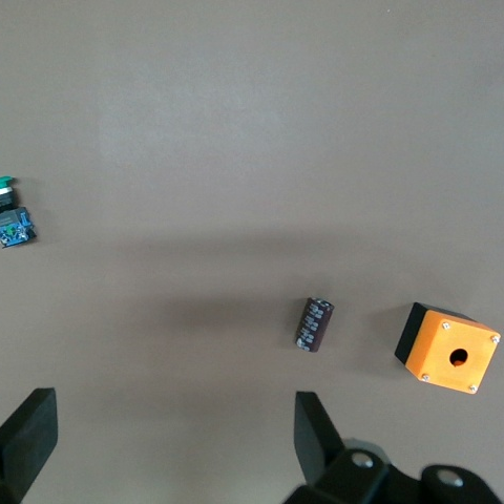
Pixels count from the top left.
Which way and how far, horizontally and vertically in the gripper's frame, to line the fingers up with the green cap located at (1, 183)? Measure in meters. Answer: left by 0.221 / up by 0.105
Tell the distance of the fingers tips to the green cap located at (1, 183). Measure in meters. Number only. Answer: 0.399
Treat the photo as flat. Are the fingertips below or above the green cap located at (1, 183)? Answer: below
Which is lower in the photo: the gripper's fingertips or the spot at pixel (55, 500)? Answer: the spot at pixel (55, 500)
